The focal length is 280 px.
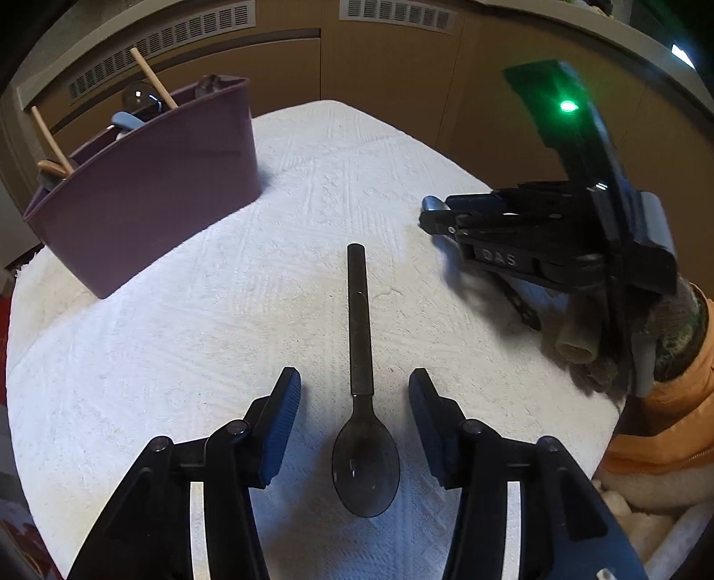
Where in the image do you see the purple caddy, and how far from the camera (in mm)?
(147, 196), 140 mm

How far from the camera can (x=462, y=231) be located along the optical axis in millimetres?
140

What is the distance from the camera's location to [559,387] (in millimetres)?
145

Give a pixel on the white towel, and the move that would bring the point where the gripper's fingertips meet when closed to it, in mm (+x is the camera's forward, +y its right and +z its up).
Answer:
(223,312), offset (31, -84, 29)

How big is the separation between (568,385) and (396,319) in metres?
0.137

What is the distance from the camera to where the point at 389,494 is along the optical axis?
107 millimetres

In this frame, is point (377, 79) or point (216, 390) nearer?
point (216, 390)

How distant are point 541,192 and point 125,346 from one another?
12.20 inches

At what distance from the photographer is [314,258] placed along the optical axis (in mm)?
187

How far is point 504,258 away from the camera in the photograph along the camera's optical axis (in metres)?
0.120

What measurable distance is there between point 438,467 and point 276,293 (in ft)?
0.454

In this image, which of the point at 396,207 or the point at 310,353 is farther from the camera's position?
the point at 396,207

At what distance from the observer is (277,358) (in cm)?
14.9

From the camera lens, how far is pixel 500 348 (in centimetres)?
15.9

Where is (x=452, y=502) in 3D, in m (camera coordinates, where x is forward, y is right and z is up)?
(0.111, 0.051, -0.106)

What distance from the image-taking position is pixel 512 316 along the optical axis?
0.172 metres

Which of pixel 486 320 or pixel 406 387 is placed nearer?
pixel 406 387

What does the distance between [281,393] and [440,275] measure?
0.437ft

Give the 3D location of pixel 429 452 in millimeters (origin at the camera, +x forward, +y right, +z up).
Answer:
(78, 24, -48)
